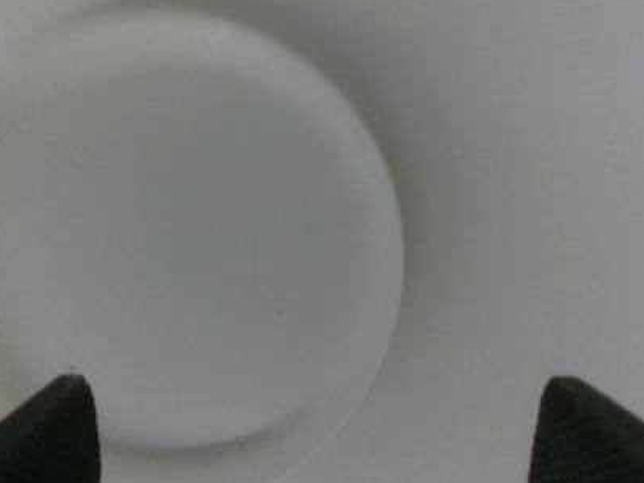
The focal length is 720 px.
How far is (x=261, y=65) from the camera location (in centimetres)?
27.7

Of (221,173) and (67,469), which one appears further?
(221,173)

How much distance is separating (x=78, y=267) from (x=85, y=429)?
6.87 inches

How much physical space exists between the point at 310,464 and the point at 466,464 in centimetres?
5.9

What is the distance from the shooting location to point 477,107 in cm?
27.7

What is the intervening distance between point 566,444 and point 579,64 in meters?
0.204

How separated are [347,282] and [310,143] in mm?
55

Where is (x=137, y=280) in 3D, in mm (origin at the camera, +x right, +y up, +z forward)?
(-71, -15, 274)

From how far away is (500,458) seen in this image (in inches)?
10.94

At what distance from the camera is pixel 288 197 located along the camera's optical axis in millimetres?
274

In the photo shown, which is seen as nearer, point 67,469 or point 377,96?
point 67,469

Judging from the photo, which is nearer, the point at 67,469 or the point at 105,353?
the point at 67,469

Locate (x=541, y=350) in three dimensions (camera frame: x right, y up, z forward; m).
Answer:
(0.082, -0.041, 0.277)

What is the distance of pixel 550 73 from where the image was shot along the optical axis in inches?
10.90

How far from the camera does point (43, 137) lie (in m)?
0.274

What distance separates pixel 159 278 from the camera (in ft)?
0.900

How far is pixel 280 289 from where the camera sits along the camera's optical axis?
27.5cm
